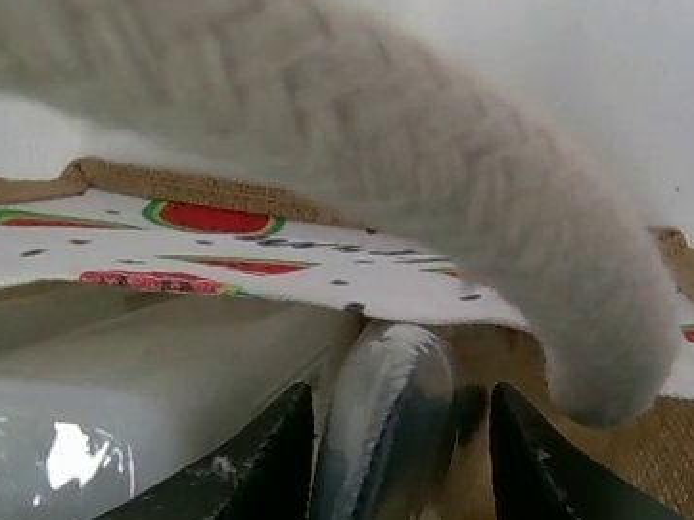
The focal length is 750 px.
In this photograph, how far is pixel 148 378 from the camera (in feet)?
0.41

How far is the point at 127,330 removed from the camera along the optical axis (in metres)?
0.15

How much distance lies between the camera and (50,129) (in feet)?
0.94

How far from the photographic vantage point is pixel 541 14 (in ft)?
0.83

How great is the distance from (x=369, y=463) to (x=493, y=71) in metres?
0.19

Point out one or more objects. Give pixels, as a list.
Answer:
- pale tube (380, 497)
- looping rope handle (284, 154)

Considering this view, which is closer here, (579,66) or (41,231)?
(41,231)

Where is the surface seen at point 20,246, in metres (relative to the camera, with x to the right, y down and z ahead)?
(-0.065, -0.003, 0.157)

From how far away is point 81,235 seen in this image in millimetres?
181

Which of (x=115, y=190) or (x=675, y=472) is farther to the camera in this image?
(x=115, y=190)

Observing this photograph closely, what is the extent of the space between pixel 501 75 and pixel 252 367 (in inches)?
6.18

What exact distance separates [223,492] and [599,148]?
0.665 feet

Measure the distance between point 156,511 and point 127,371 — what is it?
45 millimetres

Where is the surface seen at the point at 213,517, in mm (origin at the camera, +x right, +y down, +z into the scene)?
(-15, 28, 83)

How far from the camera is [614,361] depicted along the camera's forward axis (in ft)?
0.30

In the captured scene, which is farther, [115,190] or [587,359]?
[115,190]

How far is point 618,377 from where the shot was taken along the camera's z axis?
96 millimetres

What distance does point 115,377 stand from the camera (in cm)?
12.4
